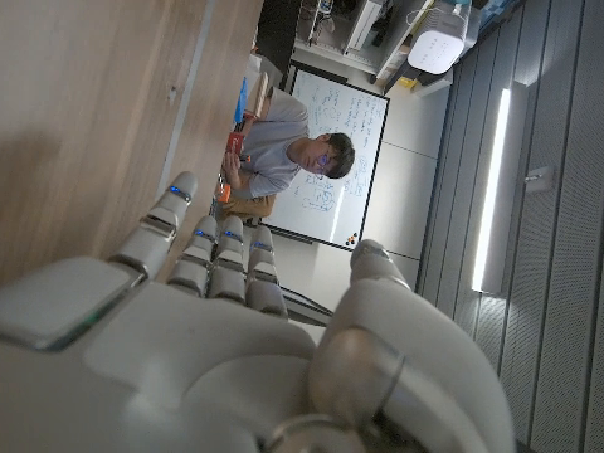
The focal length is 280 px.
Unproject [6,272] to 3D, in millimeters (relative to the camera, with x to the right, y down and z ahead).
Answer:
(-129, 19, 113)

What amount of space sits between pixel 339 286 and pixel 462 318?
91.0 cm

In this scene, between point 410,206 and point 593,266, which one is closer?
point 593,266

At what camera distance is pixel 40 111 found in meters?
0.114

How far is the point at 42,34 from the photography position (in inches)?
4.22

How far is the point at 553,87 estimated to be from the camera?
5.309 ft

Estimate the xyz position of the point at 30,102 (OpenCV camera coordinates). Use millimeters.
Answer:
(-111, -47, 108)

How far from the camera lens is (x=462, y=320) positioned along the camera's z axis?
6.170 feet

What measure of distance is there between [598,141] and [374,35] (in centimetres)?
135.1

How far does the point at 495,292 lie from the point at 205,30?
191.3 centimetres

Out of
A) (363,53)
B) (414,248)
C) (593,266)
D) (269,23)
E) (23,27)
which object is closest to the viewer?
(23,27)

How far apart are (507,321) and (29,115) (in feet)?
6.541

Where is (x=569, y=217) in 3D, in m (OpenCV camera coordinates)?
(1.268, -0.039, 1.415)

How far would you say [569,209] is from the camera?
4.668 feet

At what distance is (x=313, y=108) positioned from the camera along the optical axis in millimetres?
1963

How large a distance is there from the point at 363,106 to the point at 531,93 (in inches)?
37.57

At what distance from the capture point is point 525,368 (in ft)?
4.733

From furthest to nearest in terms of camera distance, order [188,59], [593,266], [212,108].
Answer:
[593,266] > [212,108] > [188,59]

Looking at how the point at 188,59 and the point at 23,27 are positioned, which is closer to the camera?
the point at 23,27

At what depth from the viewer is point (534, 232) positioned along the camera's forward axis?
5.137 feet

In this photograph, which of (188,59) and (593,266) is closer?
(188,59)

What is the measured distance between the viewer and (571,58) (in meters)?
1.552

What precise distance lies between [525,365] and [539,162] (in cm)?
98.8
